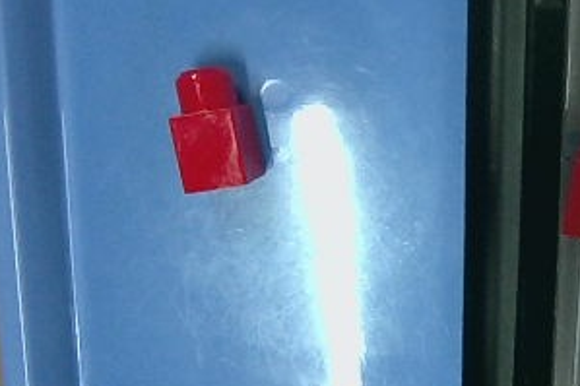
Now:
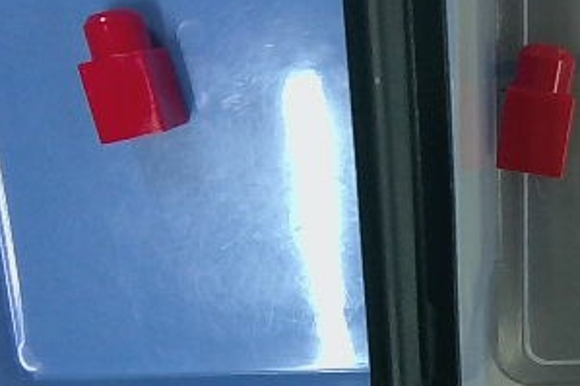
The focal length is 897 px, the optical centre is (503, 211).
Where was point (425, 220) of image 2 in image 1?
[528, 296]
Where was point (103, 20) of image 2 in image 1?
[195, 77]
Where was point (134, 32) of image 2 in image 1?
[223, 89]
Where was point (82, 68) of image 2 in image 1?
[172, 122]
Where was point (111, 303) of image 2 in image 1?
[175, 343]
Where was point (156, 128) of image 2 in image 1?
[237, 182]
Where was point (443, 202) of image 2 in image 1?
[546, 281]
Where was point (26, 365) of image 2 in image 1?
out of view
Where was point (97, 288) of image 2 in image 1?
[163, 327]
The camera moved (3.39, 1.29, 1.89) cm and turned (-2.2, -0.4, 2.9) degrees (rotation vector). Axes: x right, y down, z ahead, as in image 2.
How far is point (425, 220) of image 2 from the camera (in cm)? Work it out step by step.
In image 1: (528, 296)
Lens distortion: small
With the camera's turn undone = (528, 296) rotated by (2.2, 0.4, -2.9) degrees = (538, 260)
Parallax in x = 538 − 425 = 113 px
Pixels from centre = 538 − 503 = 35 px
Depth = (focal length × move right − pixels from centre × move ahead) / parallax = (897 × 3.39 − 35 × 1.89) / 113 = (3040.83 − 66.15) / 113 = 2974.68 / 113 = 26.3 cm
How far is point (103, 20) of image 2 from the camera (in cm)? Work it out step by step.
In image 1: (195, 77)
Lens distortion: small
With the camera's turn undone = (195, 77) rotated by (2.2, 0.4, -2.9) degrees = (193, 58)
Parallax in x = 193 − 103 = 90 px
Pixels from centre = 193 − 503 = -310 px
Depth = (focal length × move right − pixels from centre × move ahead) / parallax = (897 × 3.39 − (-310) × 1.89) / 90 = (3040.83 − (-585.9)) / 90 = 3626.73 / 90 = 40.3 cm
